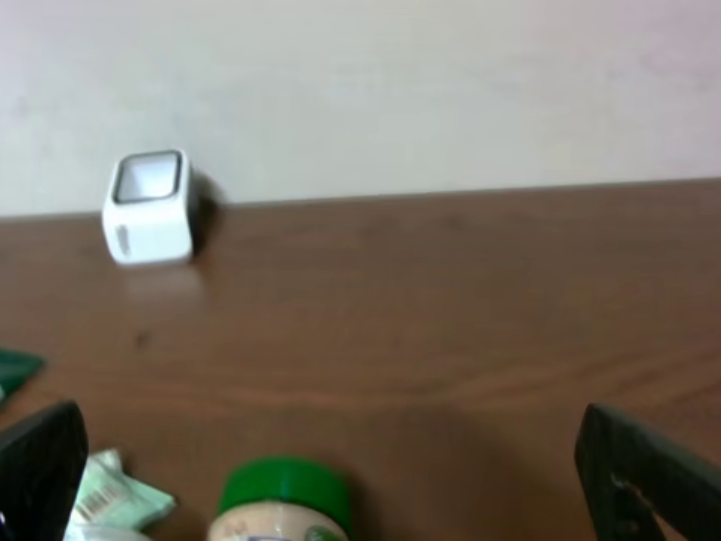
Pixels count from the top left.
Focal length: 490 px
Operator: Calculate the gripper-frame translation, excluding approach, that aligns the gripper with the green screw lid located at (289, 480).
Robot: left 1.7 cm, then down 10.8 cm
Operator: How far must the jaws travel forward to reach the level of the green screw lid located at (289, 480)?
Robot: approx. 8.9 cm
